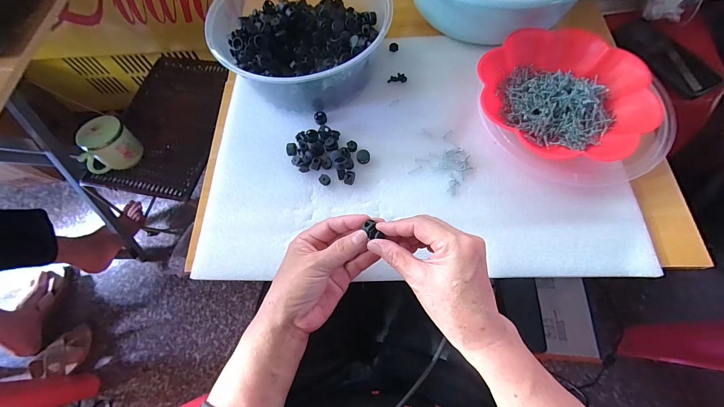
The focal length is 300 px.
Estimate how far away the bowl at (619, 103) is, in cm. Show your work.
Opposite edges: (479, 103), (662, 103)
Real span ~ 24.0 cm
Span in the image = 662 - 479 = 183 px
Depth = focal length * real span / span in the image = 300 * 24.0 / 183 = 39.3 cm
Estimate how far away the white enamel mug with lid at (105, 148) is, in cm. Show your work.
Opposite edges: (76, 144), (141, 144)
Real span ~ 13.5 cm
Span in the image = 141 - 76 = 65 px
Depth = focal length * real span / span in the image = 300 * 13.5 / 65 = 62.3 cm
